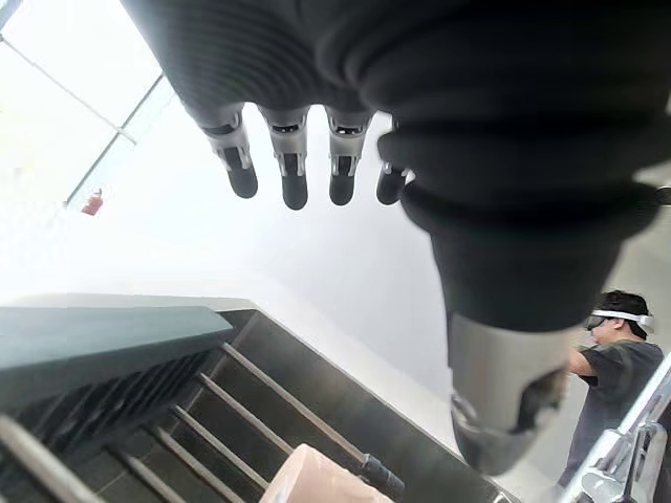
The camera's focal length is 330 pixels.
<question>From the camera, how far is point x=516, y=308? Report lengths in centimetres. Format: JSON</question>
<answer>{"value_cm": 6.3}</answer>
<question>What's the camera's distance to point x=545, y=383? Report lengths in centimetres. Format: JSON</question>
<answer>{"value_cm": 7.4}</answer>
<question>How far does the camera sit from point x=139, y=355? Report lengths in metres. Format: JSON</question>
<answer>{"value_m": 0.174}</answer>
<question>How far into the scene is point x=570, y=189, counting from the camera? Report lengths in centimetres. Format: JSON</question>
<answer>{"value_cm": 5.0}</answer>
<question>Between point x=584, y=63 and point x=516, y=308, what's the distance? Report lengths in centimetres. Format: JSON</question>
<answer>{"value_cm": 4.0}</answer>
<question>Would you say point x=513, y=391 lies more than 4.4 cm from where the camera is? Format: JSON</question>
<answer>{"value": true}</answer>
